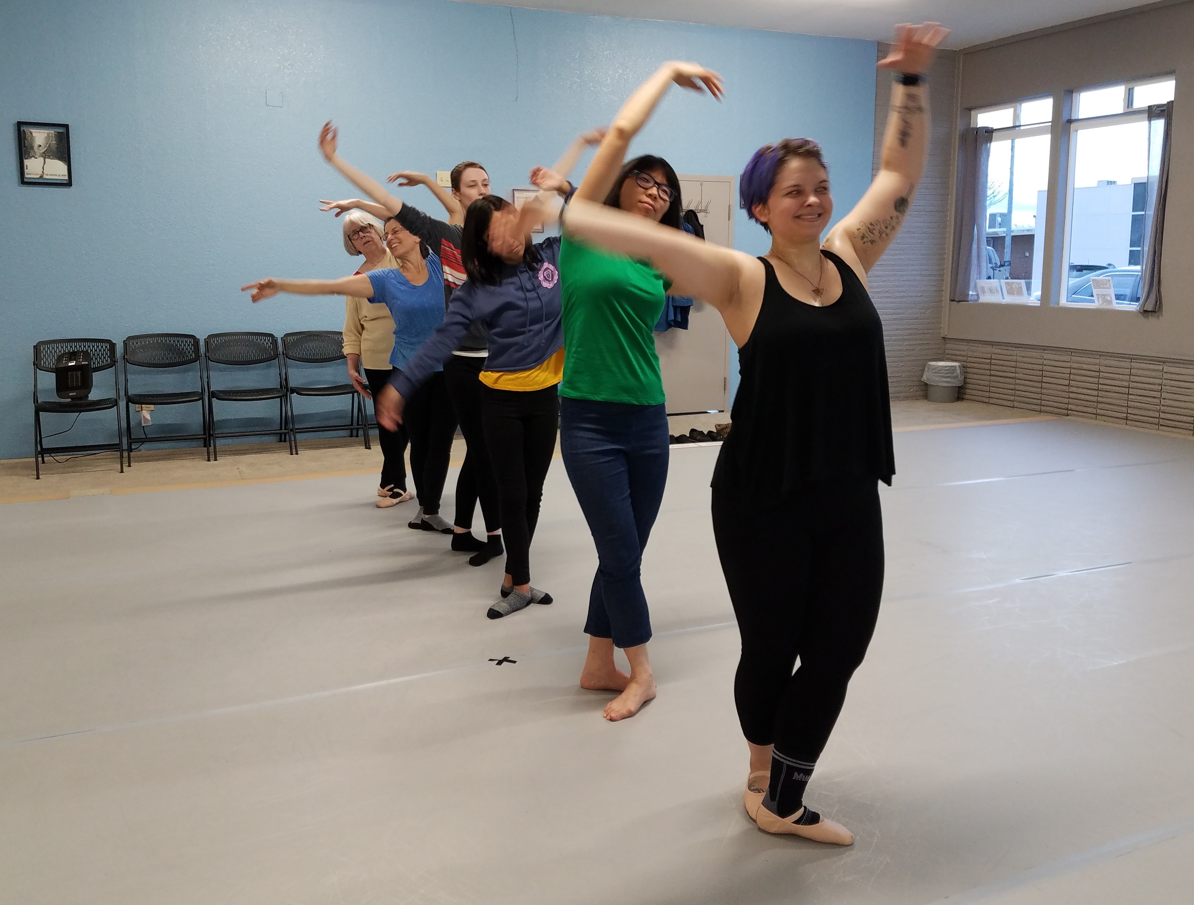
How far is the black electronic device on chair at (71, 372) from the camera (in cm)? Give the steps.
Opposite edges: (73, 351), (73, 399)
Real size ≈ 31.0 cm
Size in pixels = 399 - 351 = 48 px
Focal length ≈ 980 px
Depth = focal length * real size / size in pixels = 980 * 31.0 / 48 = 632.9 cm
